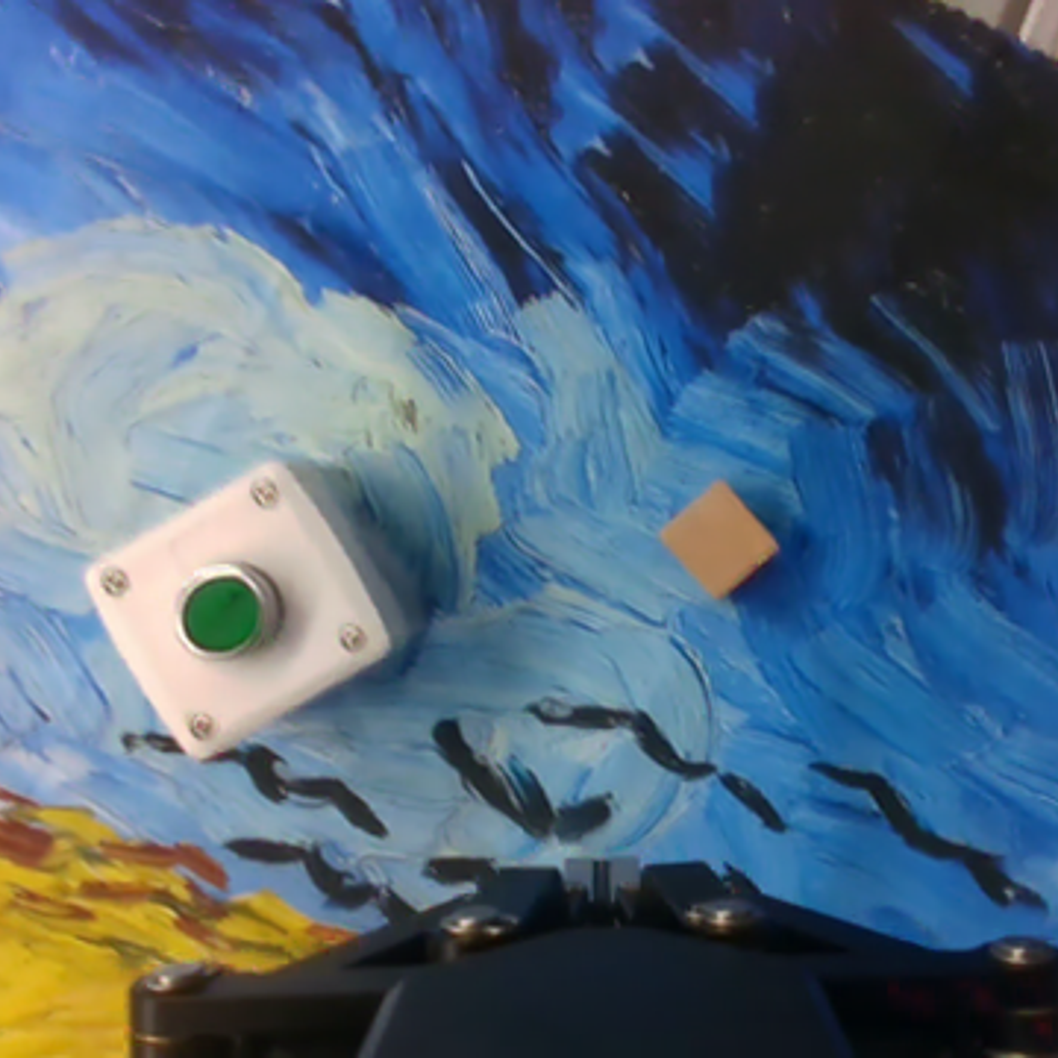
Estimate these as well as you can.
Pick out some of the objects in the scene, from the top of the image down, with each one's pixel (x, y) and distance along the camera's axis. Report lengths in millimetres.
1. small wooden cube: [718, 539]; 447 mm
2. white button box: [263, 598]; 393 mm

